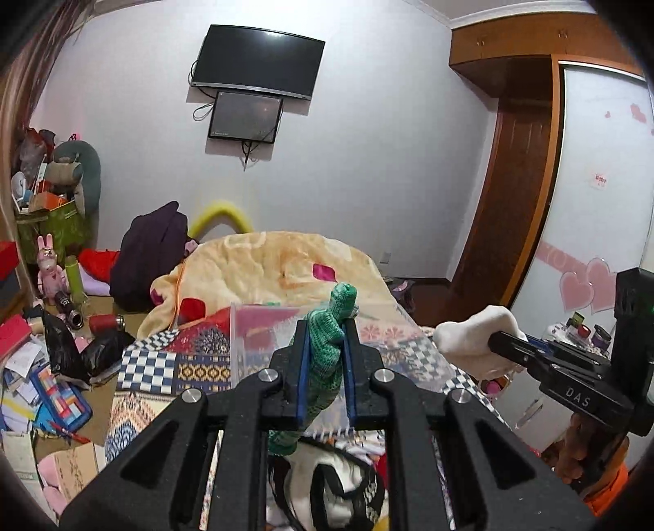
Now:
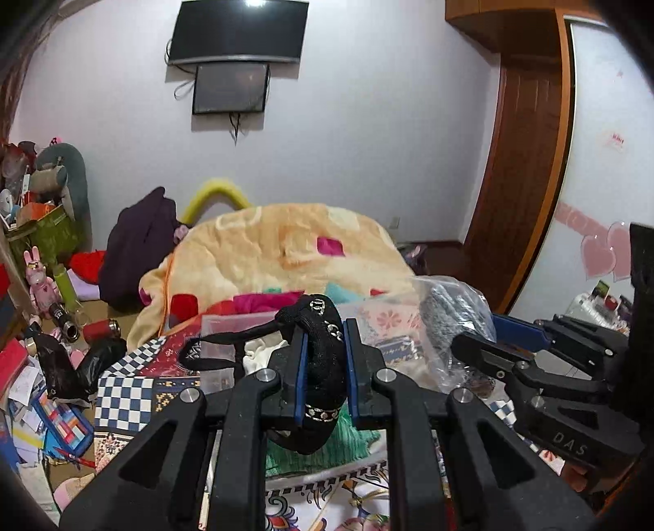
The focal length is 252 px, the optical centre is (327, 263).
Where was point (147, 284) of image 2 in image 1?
[159, 286]
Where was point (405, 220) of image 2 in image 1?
[395, 256]
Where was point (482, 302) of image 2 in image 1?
moved
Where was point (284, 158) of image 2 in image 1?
[287, 189]
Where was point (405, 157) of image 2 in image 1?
[400, 196]
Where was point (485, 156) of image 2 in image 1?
[477, 198]
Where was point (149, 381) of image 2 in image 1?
[173, 355]
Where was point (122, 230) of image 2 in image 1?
[136, 235]
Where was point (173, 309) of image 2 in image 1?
[183, 310]
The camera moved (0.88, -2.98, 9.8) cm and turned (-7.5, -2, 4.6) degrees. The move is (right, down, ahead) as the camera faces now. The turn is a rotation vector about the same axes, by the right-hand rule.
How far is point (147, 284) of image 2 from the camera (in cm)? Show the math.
In image 1: (159, 286)
Lens distortion: too large to triangulate
Estimated depth ≈ 52.2 cm
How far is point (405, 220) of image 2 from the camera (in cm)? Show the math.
In image 1: (395, 256)
Lens distortion: small
Corrected for the turn = (395, 256) rotated by (7.5, 2, -4.6) degrees = (403, 217)
Parallax in y = 217 − 220 = -3 px, too small to triangulate
Estimated depth ≈ 194.6 cm
